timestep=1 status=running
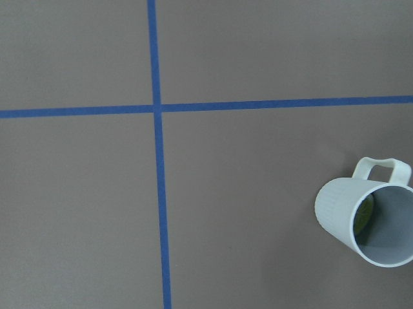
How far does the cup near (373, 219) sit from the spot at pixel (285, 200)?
10.7 centimeters
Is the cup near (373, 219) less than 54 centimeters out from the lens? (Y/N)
Y
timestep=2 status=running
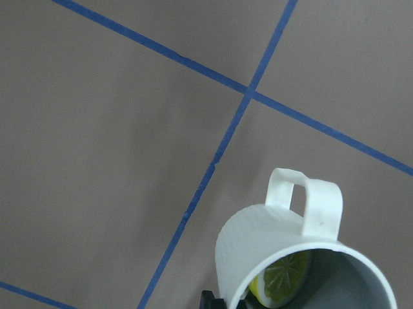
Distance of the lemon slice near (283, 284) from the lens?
21.4 centimeters
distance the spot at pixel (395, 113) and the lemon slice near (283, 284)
29.7 centimeters
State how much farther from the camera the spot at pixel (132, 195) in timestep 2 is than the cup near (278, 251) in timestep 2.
25.4 centimeters
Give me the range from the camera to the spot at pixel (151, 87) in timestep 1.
36.4 centimeters
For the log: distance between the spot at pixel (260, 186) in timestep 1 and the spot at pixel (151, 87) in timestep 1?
18.0 centimeters
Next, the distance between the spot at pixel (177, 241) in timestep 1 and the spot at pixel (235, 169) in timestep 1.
11.5 centimeters
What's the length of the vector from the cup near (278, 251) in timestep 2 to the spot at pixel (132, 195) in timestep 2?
28.7 centimeters
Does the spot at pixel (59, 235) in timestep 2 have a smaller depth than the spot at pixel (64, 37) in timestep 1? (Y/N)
N
